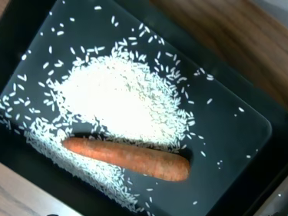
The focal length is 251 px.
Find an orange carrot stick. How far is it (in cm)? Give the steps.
Pixel: (127, 156)
Edge pixels: (69, 137), (189, 172)
Size in pixels = sqrt((189 - 69)^2 + (172 - 137)^2) = 125 px
True size: about 12.4 cm
Distance from the camera = focal length * true size / size in pixels = 251 * 12.4 / 125 = 24.9 cm
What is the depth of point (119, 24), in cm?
23.6
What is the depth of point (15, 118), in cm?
25.3
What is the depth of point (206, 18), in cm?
23.9
